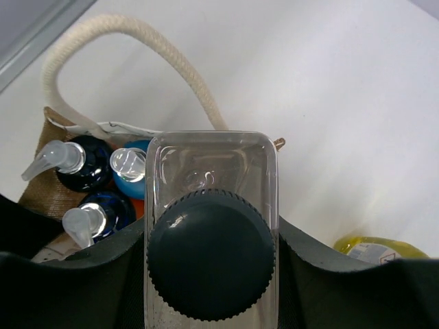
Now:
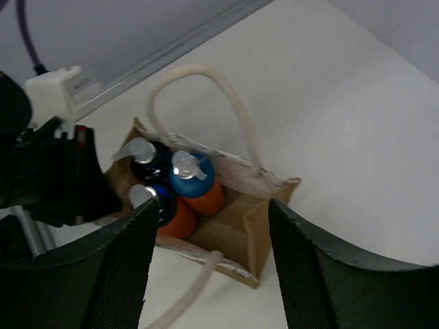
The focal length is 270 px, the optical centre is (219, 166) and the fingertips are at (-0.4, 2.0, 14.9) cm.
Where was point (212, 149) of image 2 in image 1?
[162, 132]
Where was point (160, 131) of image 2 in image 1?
[85, 124]
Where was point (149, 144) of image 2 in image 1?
[73, 144]
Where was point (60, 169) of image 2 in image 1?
out of view
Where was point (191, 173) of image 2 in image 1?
[140, 172]
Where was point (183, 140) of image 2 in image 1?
[121, 128]
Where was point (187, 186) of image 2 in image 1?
[138, 186]
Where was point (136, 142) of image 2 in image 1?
[53, 148]
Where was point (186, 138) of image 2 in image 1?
[125, 125]
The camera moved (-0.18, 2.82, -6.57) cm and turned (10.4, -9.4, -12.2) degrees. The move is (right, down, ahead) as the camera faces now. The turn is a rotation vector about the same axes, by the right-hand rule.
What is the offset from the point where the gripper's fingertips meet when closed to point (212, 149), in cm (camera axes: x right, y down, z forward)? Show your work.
Match in image 1: (162, 132)
Lens distortion: small
Without the rotation = (162, 132) rotated by (-10.4, 9.4, 12.2) degrees = (210, 175)
Shift in y = 175 - 149 = 26 px
Pixels from centre = 175 - 166 = 9 px
Depth = (focal length × move down - pixels from centre × move ahead) / shift = (270 × 2.82 - 9 × (-6.57)) / 26 = (761.4 - (-59.13)) / 26 = 820.53 / 26 = 31.6 cm
Right of the camera = (x - centre x) × depth / focal length = (212 - 219) × 31.6 / 270 = -0.8 cm
Down from the camera = (y - centre y) × depth / focal length = (149 - 166) × 31.6 / 270 = -2.0 cm
From the fingertips = (right, down, depth) - fingertips = (-0.8, -2.0, 31.6) - (-0.4, 2.0, 14.9) = (-0.4, -4.0, 16.7) cm
Between the fingers? no
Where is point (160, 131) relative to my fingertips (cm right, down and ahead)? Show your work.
Match in image 1: (85, 124)
Lens distortion: small
Without the rotation = (85, 124) rotated by (-10.4, 9.4, 12.2) degrees = (144, 153)
Shift in y = 153 - 131 = 22 px
Pixels from centre = 153 - 166 = -13 px
Depth = (focal length × move down - pixels from centre × move ahead) / shift = (270 × 2.82 - (-13) × (-6.57)) / 22 = (761.4 - 85.41) / 22 = 675.99 / 22 = 30.7 cm
Right of the camera = (x - centre x) × depth / focal length = (160 - 219) × 30.7 / 270 = -6.7 cm
Down from the camera = (y - centre y) × depth / focal length = (131 - 166) × 30.7 / 270 = -4.0 cm
From the fingertips = (right, down, depth) - fingertips = (-6.7, -4.0, 30.7) - (-0.4, 2.0, 14.9) = (-6.3, -6.0, 15.8) cm
Between the fingers? no
